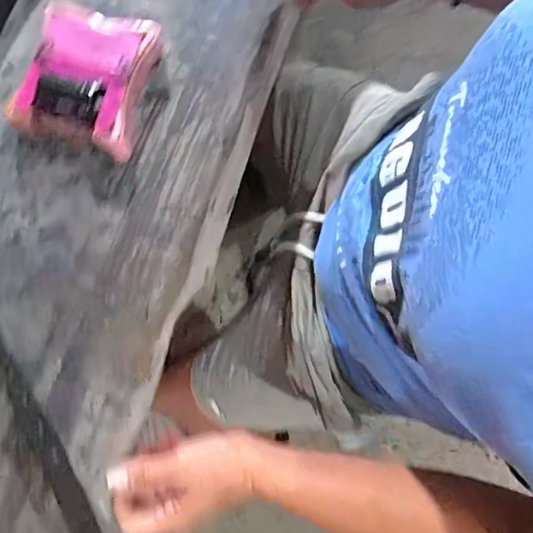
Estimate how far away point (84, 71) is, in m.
0.430
